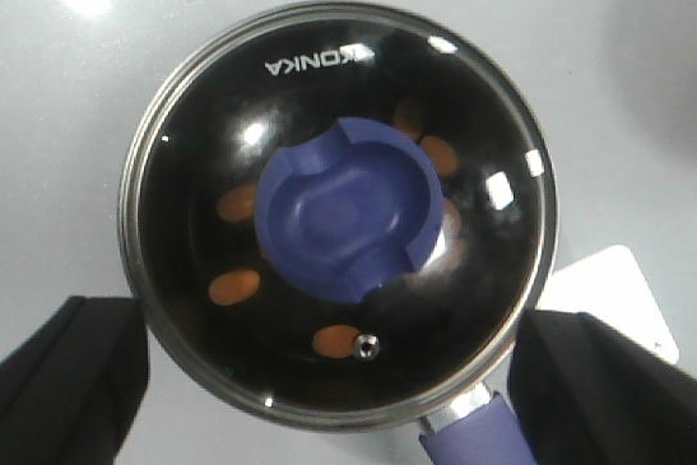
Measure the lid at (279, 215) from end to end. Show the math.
True span ~ 17.1 cm
Edges: (120, 215), (554, 215)
Apparent span = 554 - 120 = 434 px
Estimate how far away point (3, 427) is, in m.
0.08
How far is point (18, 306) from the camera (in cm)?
33.1
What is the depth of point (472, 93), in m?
0.25
